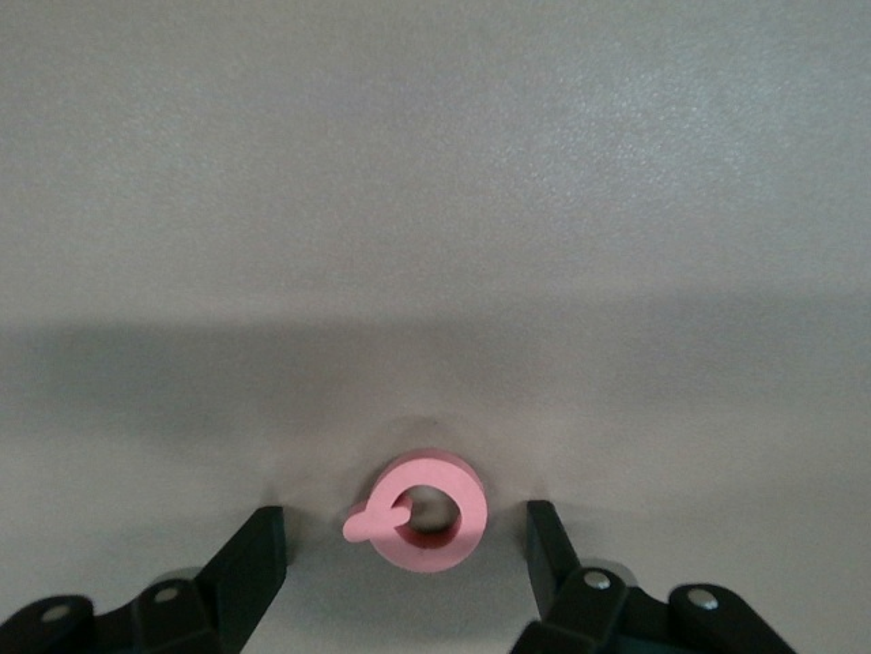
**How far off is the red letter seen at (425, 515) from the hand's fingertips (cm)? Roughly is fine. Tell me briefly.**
2 cm, roughly.

